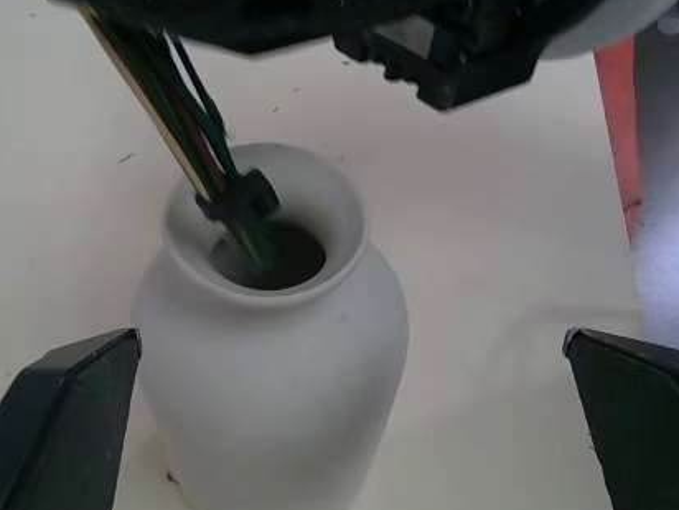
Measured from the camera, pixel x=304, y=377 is fifteen centimetres away.
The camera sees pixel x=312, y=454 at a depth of seventeen centimetres.
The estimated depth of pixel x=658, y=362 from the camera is eight centimetres.
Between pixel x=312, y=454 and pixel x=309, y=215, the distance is six centimetres.
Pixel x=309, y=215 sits fifteen centimetres from the camera.
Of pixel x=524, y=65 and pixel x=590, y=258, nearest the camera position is pixel x=524, y=65.
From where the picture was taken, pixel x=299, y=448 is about sixteen centimetres away.
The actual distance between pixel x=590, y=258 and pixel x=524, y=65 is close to twenty-two centimetres.
